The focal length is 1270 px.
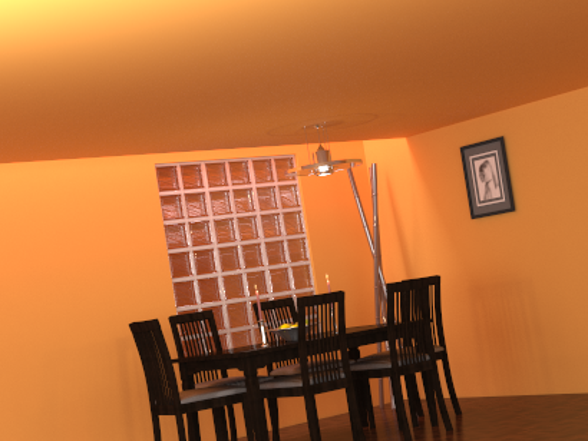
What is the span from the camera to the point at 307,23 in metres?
4.29

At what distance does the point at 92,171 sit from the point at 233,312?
1.26 meters

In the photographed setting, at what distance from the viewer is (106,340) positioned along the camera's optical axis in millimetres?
7272

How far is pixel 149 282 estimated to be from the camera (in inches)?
295

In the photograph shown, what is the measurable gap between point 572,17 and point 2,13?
2.37m

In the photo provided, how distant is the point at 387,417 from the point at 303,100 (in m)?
2.42

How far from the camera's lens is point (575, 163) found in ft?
23.8

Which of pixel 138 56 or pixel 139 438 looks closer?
pixel 138 56

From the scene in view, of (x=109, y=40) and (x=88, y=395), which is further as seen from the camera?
(x=88, y=395)

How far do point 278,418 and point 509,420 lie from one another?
180 cm

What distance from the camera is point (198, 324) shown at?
25.2ft

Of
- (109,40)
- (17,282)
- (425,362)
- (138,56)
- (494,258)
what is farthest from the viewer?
(494,258)

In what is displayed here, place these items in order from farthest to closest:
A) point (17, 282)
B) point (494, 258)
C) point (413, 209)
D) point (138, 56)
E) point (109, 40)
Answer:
point (413, 209)
point (494, 258)
point (17, 282)
point (138, 56)
point (109, 40)

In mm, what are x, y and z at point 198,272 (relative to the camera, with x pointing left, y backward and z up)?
(581, -7734, -319)

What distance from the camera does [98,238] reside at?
7327 millimetres

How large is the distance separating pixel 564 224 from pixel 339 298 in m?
1.80

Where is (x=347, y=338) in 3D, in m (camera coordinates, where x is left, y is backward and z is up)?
(-0.28, -6.54, -0.61)

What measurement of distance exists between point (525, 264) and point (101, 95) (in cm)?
343

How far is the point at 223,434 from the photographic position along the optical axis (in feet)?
21.7

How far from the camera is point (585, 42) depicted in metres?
5.58

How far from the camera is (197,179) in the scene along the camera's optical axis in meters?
7.82

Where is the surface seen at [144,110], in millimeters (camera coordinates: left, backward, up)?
(659, -5586, 481)

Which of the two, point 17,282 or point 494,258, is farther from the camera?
point 494,258
